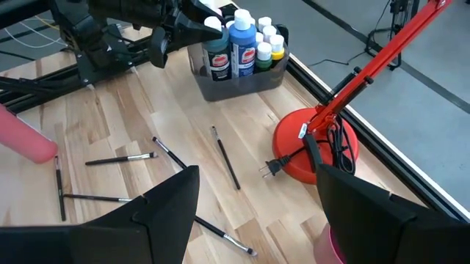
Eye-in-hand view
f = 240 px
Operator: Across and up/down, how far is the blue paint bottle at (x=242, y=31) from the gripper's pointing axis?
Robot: 0.6 cm left / 7.4 cm up
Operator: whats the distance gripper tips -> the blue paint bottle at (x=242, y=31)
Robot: About 36.2 cm
